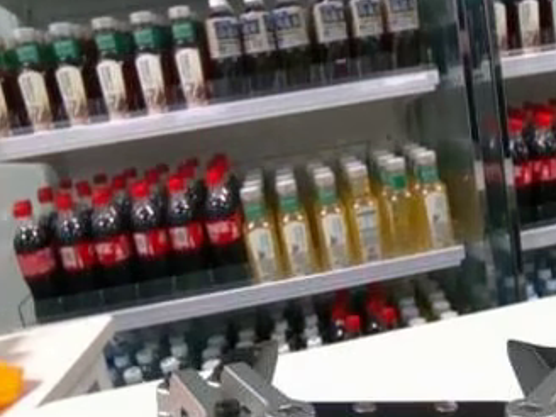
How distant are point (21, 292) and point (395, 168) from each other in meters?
0.783

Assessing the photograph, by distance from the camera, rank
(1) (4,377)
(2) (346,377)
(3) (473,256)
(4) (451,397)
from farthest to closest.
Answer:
(3) (473,256)
(1) (4,377)
(2) (346,377)
(4) (451,397)

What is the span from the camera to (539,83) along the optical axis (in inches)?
51.56

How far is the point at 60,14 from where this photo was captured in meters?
1.349

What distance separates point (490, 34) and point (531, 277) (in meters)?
0.600

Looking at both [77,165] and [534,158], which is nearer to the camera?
[534,158]

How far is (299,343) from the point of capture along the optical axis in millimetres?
1198

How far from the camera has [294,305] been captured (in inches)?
52.89

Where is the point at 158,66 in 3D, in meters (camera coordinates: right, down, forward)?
(-0.217, -0.264, 1.090)

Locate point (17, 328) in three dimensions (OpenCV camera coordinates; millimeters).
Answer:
(-508, 237, 1186)

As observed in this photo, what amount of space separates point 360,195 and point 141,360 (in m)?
0.570

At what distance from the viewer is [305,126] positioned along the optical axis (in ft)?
4.537

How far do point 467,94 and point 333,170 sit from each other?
356 millimetres

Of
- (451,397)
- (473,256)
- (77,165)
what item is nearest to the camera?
(451,397)

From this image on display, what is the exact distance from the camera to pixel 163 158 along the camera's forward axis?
1382 mm

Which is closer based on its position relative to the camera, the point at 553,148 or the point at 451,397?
the point at 451,397

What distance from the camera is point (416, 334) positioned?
58.6 cm

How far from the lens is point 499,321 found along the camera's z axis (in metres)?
0.569

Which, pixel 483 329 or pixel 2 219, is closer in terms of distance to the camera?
pixel 483 329

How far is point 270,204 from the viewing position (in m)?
1.167

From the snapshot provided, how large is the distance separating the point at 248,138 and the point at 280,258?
378 millimetres

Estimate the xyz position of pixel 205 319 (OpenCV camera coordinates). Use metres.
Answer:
(-0.162, 0.259, 1.339)

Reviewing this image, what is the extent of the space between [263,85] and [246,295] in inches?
16.25
